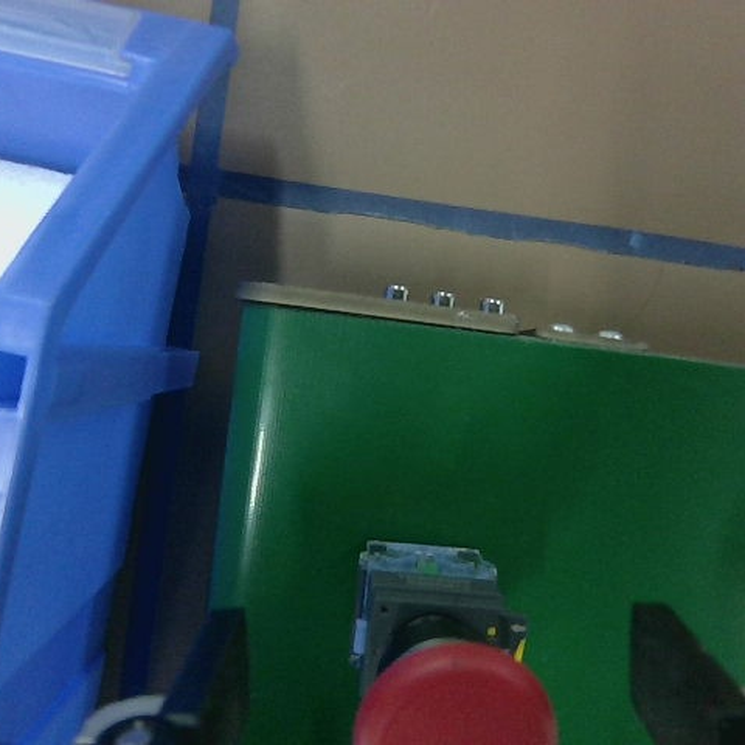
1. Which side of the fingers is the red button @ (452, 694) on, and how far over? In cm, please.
0.2 cm to the right
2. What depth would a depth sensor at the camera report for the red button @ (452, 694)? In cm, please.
13.8 cm
